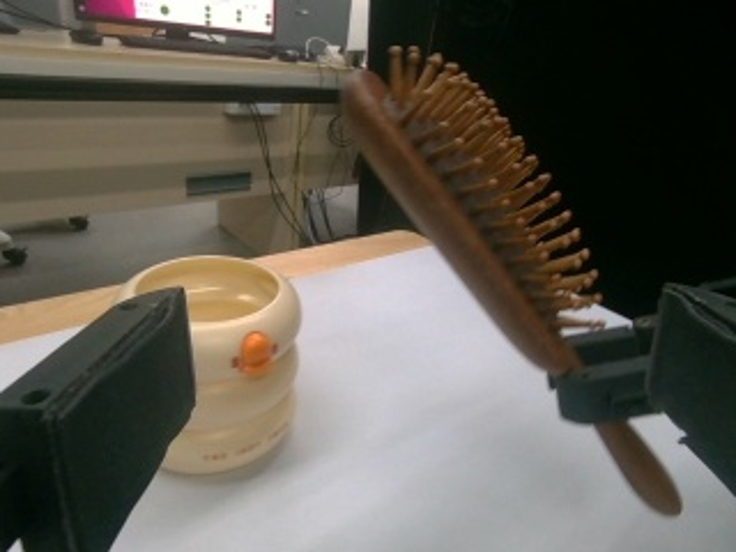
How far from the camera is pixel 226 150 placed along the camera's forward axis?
4.934ft

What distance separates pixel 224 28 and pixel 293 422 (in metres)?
1.658

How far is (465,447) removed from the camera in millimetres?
327

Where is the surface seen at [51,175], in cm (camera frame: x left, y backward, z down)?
(80.0, -125.0, -25.3)

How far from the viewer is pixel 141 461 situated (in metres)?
0.074

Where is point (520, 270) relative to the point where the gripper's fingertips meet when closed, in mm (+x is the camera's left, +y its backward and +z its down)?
(-40, -53, -8)

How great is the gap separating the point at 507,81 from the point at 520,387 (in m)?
1.286

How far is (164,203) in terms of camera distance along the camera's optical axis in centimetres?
146.6

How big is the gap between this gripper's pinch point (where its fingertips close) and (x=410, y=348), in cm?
31.8

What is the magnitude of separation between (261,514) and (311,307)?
0.225 metres

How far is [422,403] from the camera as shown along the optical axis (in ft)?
1.184

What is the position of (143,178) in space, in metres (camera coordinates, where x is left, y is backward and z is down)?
(0.630, -1.393, -0.275)

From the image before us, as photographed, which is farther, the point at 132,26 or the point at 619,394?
the point at 132,26

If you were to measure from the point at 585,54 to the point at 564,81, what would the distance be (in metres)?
0.085

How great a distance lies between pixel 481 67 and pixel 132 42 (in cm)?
101.3

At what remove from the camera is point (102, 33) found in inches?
54.05

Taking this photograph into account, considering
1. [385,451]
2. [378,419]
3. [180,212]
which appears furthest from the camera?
[180,212]

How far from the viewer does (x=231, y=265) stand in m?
0.309

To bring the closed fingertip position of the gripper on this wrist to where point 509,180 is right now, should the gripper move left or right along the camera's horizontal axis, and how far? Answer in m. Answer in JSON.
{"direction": "right", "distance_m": 0.036}

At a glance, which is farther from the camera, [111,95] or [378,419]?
[111,95]

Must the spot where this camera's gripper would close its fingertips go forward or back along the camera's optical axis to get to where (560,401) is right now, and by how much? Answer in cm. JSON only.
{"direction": "forward", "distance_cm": 9.4}

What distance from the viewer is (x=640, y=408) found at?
0.196 m

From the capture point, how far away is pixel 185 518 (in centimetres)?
25.6

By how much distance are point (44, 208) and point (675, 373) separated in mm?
1493

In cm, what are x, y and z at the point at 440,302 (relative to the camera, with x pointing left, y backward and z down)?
(-7.4, -50.6, 2.7)

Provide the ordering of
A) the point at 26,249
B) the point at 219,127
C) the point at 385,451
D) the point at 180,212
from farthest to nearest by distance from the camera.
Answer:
the point at 180,212
the point at 26,249
the point at 219,127
the point at 385,451
